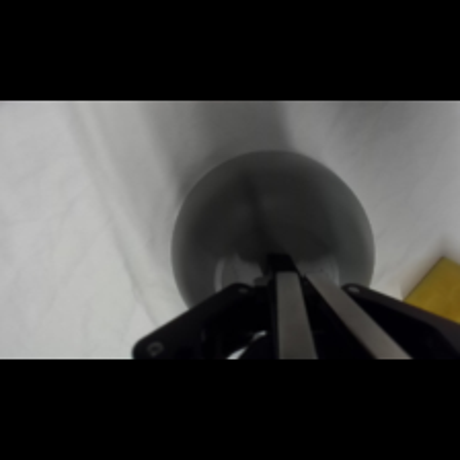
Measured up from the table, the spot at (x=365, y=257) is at 35 mm.
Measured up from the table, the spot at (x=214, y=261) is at 63 mm.
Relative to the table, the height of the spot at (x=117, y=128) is 0 mm.
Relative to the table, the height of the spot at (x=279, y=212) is 58 mm.
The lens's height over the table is 217 mm.
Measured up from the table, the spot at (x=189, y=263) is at 54 mm.
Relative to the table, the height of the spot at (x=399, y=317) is 134 mm.
